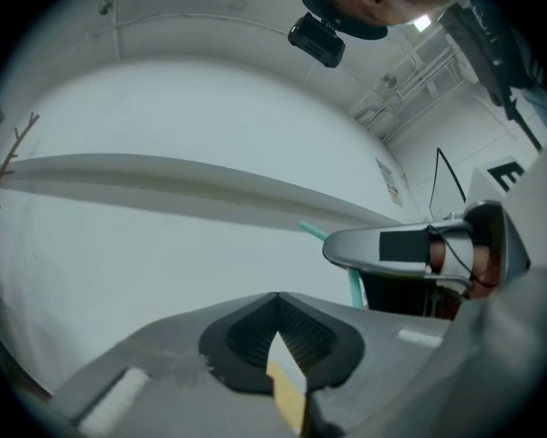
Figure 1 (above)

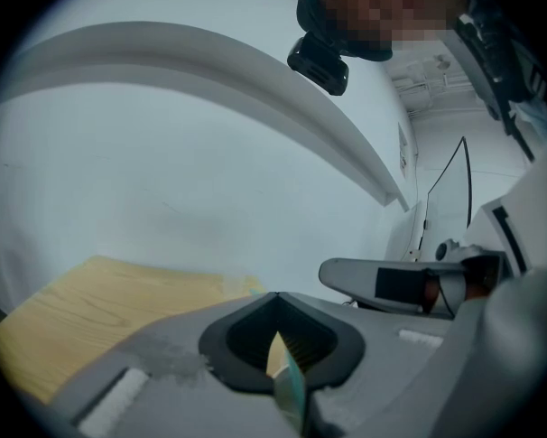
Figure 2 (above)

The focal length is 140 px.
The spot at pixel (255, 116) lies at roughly 443 mm from the camera.
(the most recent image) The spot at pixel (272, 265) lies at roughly 566 mm from the camera.
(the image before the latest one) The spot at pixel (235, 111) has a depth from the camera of 607 mm.
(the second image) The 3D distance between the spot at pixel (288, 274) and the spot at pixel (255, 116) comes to 689 mm.
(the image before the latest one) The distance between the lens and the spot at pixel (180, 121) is 462 mm.
